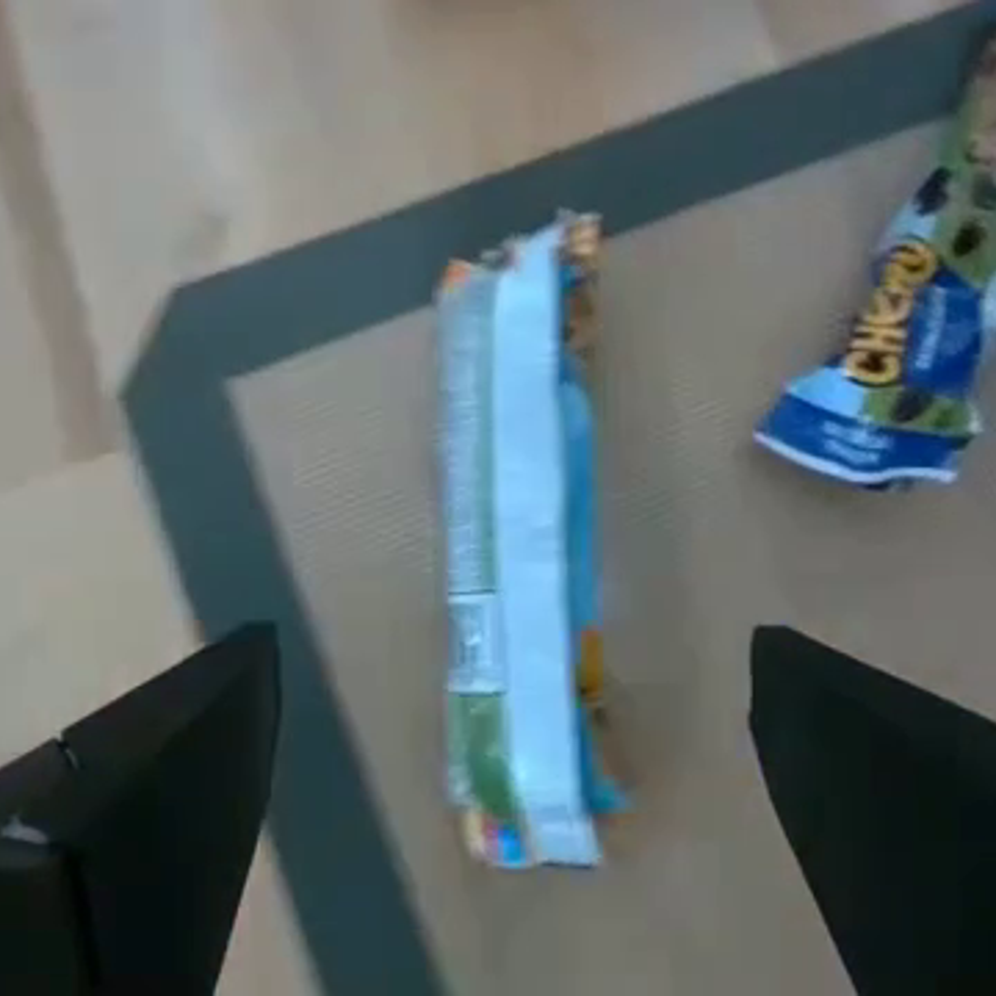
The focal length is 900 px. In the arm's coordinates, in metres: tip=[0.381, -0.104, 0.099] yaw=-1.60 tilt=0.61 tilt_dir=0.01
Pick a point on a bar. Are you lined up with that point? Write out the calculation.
Bar: pixel (515, 540)
Spot straight below the gripper: (498, 690)
Gap right in the image ≈ 0.004 m
Gap up in the image ≈ 0.028 m
Image right, in the arm's axes = (cos(yaw), sin(yaw)) = (cos(-1.60), sin(-1.60)) = (-0.029, -1.000)
Image up, in the arm's axes = (-sin(yaw), cos(yaw)) = (1.000, -0.029)
Move = gap right × image right + gap up × image up = 0.004 × (-0.029, -1.000) + 0.028 × (1.000, -0.029) = (0.028, -0.005) m
Goal = tip + move = (0.381, -0.104) + (0.028, -0.005) = (0.409, -0.109) m
Length of the move = √(0.028² + (-0.005)²) = 0.028 m
Lined up (within 0.02 m)? 0.028 ≥ 0.02, so no
